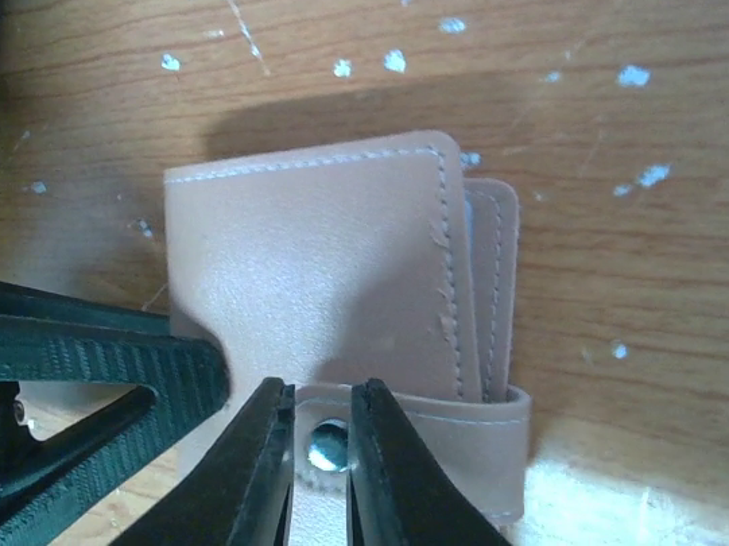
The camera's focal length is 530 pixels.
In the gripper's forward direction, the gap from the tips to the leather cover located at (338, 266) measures 1.5 centimeters.
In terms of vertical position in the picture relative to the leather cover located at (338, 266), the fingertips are further down.
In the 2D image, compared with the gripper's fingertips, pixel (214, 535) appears lower.
